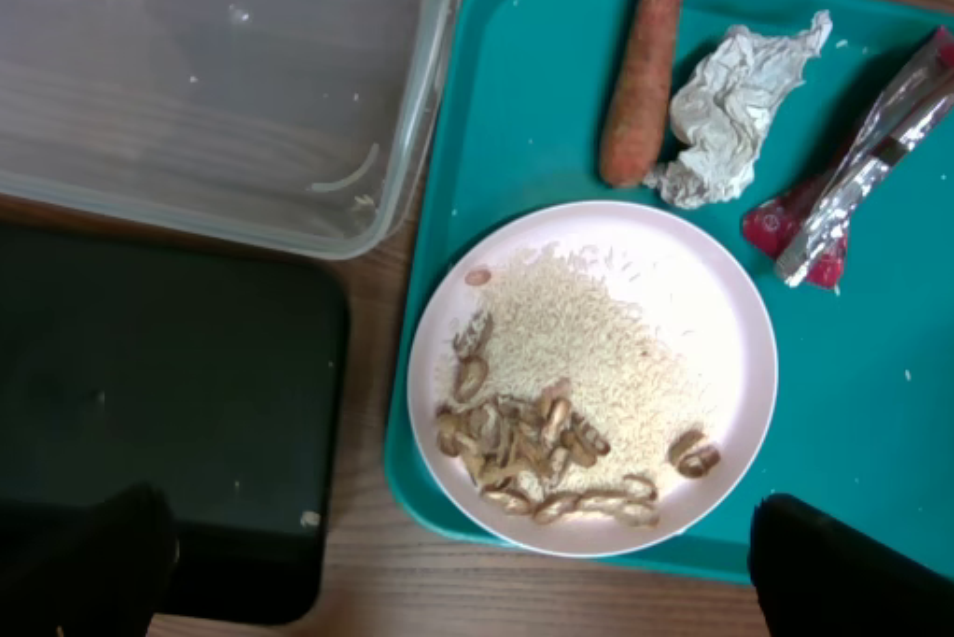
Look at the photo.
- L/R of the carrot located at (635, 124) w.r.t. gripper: Right.
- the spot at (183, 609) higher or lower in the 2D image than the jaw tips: Lower.
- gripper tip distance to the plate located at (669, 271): 241 millimeters.
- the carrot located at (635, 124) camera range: 274 millimeters.
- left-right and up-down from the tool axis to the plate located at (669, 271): 104 millimeters to the right, then 49 millimeters down.
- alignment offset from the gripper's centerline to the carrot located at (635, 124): 78 millimeters to the right, then 24 millimeters up.
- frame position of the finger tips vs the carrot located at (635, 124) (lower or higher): Lower.
